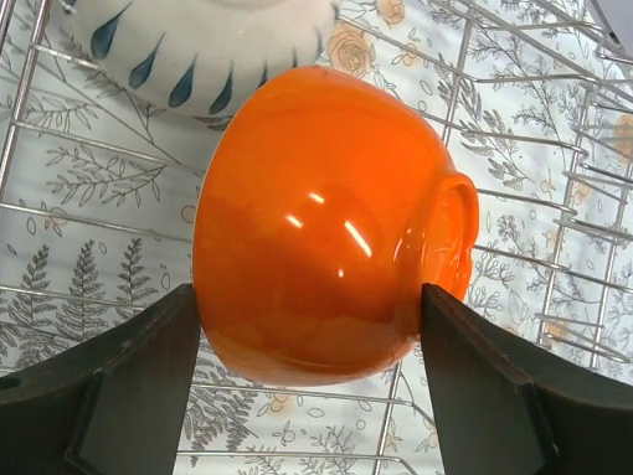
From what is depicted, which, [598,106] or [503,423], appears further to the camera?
[598,106]

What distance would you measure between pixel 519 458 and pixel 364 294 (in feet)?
0.21

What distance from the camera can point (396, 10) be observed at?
0.901 ft

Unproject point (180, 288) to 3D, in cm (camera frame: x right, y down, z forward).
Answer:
(-3.8, 1.4, 13.7)

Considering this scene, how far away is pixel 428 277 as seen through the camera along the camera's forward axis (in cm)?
14.9

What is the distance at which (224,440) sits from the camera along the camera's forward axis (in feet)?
0.80

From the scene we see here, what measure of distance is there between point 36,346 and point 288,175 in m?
0.15

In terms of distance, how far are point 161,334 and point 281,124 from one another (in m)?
0.07

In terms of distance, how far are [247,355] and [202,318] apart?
0.02m

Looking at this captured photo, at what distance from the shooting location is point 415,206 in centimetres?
14.1

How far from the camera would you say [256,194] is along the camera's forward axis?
132mm

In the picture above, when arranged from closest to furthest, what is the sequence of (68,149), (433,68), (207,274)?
(207,274) → (68,149) → (433,68)

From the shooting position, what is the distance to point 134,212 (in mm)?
219

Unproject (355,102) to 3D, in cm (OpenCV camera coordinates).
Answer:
(1.2, -4.1, 14.9)

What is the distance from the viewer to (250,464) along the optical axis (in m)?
0.25

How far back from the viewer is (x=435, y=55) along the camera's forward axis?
11.38 inches

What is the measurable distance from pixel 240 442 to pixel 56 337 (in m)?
0.10

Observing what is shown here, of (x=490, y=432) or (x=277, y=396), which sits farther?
(x=277, y=396)

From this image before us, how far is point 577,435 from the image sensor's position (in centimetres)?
5.8

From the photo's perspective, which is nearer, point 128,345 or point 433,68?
point 128,345

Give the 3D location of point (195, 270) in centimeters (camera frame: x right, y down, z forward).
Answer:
(-3.4, 0.9, 13.7)

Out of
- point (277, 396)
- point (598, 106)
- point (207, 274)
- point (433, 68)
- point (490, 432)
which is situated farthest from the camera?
point (598, 106)

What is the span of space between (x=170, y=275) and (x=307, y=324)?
114mm
